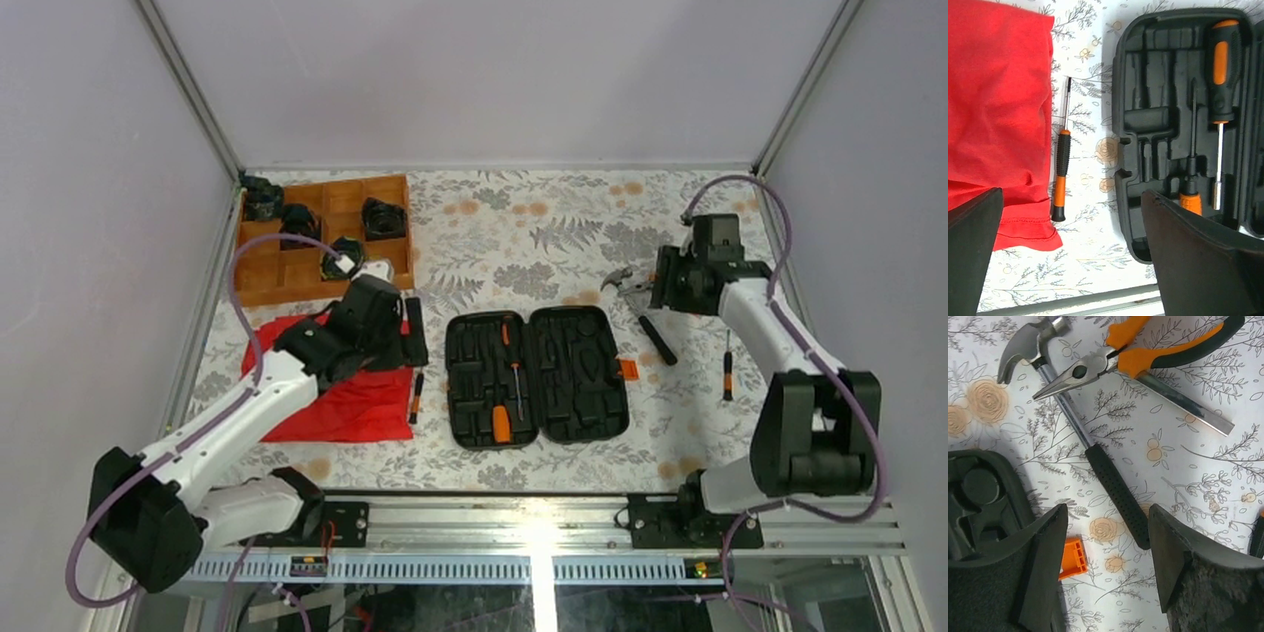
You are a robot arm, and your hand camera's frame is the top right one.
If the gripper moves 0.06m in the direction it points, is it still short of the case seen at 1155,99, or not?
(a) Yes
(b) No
a
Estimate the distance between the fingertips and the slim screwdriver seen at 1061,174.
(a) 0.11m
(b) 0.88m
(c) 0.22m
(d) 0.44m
a
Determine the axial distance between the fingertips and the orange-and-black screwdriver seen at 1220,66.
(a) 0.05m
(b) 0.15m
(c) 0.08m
b
